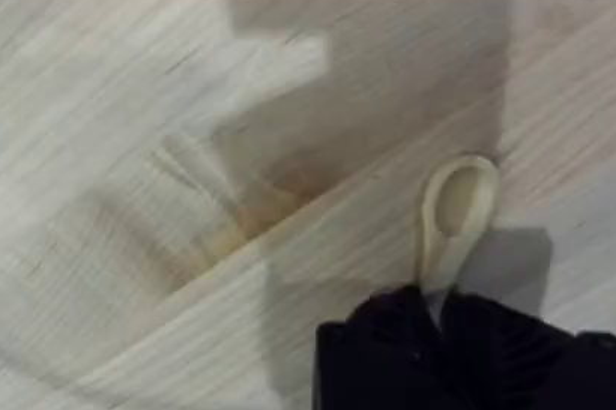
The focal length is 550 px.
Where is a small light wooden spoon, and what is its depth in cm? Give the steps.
Location: (452, 217)
Endpoints: (441, 290), (468, 153)
Span in the image = √((468 − 441)² + (290 − 153)²) = 140 px
Physical span ≈ 5.2 cm
Depth = focal length × physical span ÷ span in the image = 550 × 5.2 ÷ 140 = 20.4 cm
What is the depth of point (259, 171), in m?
0.186
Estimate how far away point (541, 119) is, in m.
0.185
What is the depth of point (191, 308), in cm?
20.5
